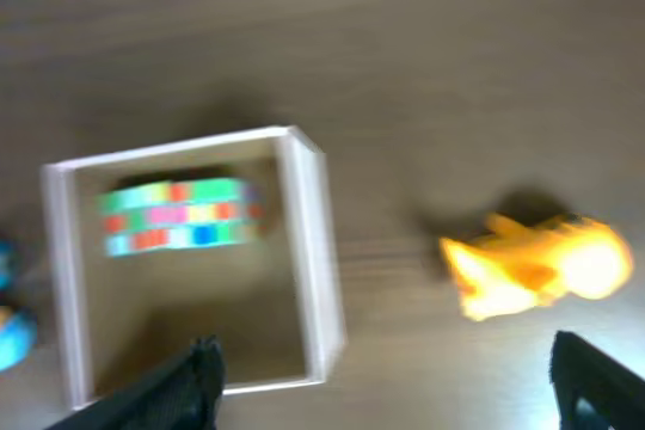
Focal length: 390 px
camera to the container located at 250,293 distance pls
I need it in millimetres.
382

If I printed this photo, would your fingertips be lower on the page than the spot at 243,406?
no

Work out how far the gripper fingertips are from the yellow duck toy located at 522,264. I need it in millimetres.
244

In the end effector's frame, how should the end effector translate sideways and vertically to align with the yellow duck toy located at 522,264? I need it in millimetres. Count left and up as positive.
[-114, -94]

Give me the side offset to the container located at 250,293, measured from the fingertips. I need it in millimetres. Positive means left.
+127

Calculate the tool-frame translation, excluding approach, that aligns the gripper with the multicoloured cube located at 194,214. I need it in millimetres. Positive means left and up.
[+158, -66]

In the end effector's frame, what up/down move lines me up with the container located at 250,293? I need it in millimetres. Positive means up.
-159

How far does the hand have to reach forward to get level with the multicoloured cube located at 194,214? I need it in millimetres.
227

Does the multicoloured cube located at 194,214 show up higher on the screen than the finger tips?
yes

